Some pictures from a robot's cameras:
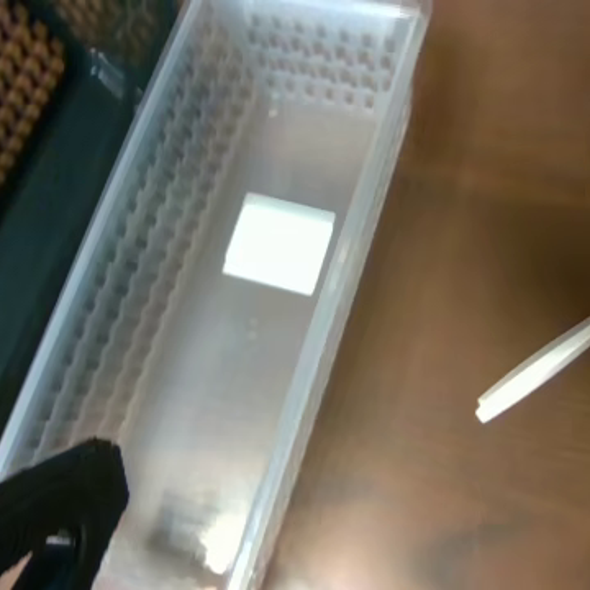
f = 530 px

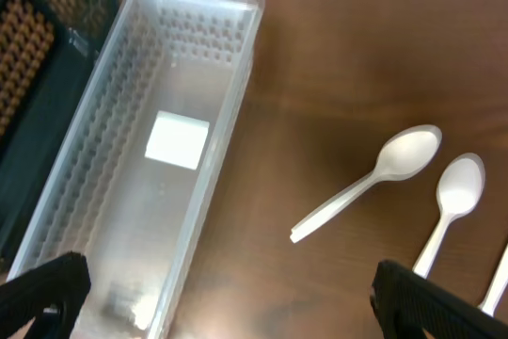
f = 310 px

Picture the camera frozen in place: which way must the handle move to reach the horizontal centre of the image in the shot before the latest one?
left
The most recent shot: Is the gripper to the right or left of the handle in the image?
left
